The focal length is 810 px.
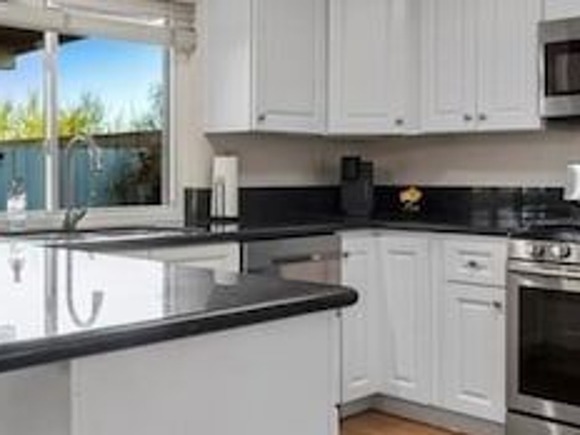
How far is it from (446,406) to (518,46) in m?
1.65

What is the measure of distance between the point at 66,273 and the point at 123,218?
2.05 meters

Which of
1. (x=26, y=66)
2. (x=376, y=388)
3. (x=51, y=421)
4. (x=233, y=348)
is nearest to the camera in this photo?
(x=51, y=421)

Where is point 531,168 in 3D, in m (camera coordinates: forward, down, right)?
(4.13, -0.25, 1.15)

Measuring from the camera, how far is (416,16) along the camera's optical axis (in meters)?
4.17

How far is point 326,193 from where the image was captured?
4.58 m

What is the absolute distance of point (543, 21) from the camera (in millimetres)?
3740

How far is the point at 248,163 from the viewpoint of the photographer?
4.16 metres

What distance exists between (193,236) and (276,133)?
1.10 metres

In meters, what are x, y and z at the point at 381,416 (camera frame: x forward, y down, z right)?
(3.98, 0.93, 0.41)

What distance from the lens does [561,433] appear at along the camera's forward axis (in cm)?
334

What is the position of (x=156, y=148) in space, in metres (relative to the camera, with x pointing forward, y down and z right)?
(3.86, -0.33, -0.65)

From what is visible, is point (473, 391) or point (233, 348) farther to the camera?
point (473, 391)

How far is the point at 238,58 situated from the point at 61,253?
1990 millimetres

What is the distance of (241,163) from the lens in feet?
13.5

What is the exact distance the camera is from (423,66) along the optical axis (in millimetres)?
4157

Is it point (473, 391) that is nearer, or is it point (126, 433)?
point (126, 433)

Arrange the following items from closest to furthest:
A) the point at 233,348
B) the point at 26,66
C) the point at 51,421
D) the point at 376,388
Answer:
the point at 51,421 → the point at 233,348 → the point at 26,66 → the point at 376,388

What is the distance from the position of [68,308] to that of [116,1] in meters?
2.63

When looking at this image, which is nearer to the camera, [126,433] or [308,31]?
[126,433]

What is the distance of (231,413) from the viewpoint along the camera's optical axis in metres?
1.36

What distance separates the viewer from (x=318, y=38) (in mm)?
4062

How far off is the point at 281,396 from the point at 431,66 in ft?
9.71
